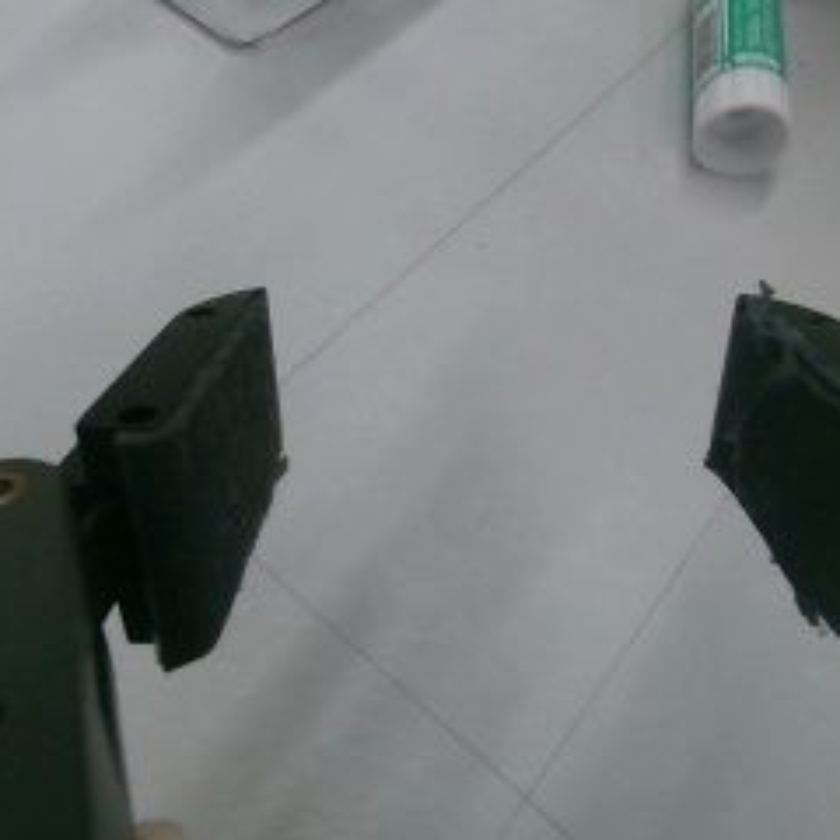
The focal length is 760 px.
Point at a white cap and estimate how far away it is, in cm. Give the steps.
Pixel: (740, 145)
Opposite edges: (742, 68), (742, 173)
Size in pixels = 173 - 68 = 105 px
Real size ≈ 2.7 cm
Distance from the camera = focal length * real size / size in pixels = 760 * 2.7 / 105 = 19.5 cm
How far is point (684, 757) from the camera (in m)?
0.141
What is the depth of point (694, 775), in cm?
14.0
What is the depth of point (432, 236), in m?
0.194
